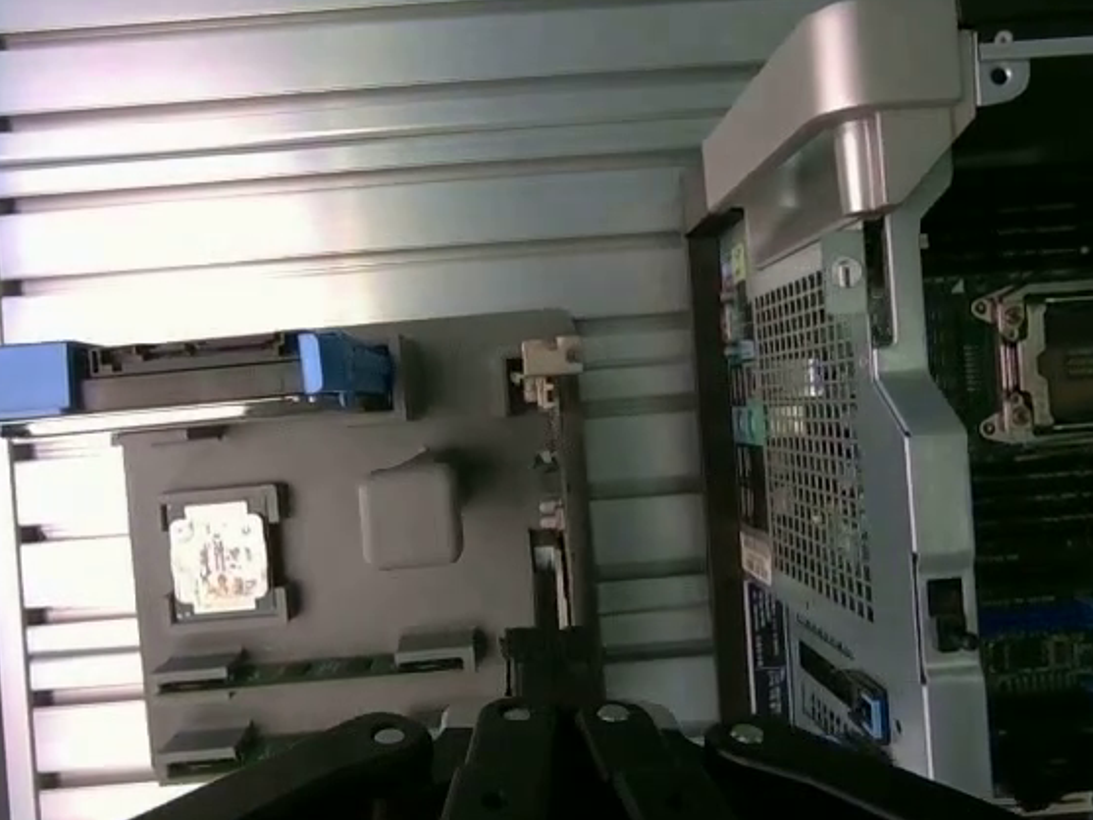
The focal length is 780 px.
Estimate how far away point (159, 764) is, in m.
0.341
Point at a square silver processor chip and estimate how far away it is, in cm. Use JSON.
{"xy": [218, 546], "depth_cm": 34.9}
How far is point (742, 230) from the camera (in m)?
0.325
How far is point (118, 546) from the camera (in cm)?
36.9
